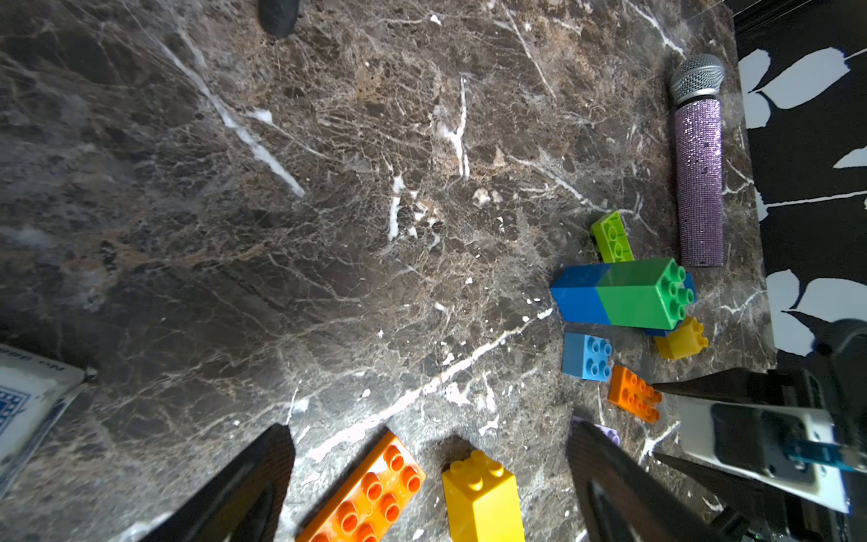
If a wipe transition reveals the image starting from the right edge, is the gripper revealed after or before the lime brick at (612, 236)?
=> after
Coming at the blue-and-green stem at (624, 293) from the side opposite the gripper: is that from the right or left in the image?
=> right
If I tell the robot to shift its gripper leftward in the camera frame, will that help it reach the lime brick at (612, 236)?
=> no
